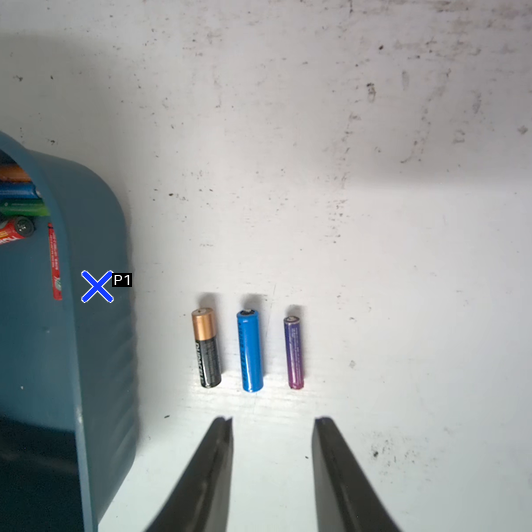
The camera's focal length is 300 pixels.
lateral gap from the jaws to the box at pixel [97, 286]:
0.089 meters to the left
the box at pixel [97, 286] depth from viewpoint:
0.156 meters
